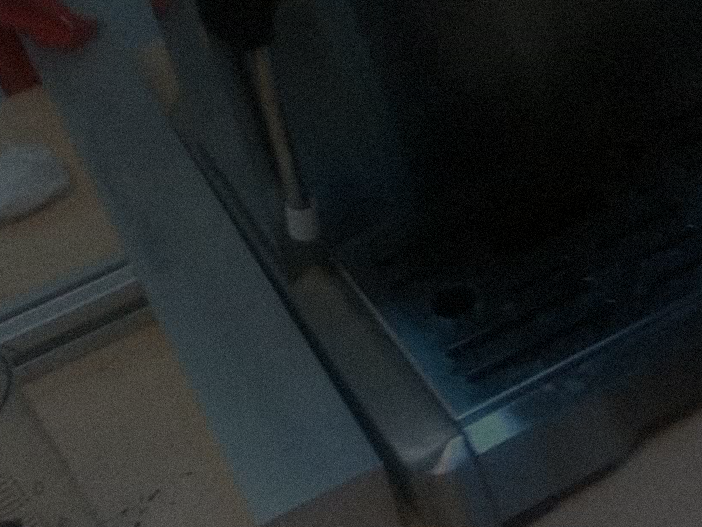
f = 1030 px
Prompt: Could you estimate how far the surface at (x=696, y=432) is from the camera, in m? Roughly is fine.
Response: 0.41

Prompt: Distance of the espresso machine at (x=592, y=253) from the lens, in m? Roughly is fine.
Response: 0.41

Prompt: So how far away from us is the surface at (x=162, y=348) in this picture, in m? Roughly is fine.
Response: 0.51

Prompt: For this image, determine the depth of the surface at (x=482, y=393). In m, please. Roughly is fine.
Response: 0.38

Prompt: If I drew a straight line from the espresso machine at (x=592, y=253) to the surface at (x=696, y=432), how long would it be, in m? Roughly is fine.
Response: 0.08

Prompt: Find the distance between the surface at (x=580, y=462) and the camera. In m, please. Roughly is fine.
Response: 0.38

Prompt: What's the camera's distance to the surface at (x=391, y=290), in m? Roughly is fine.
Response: 0.42

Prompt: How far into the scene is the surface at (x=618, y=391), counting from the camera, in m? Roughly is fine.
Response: 0.37

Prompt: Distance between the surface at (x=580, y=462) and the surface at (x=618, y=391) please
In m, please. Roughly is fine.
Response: 0.03

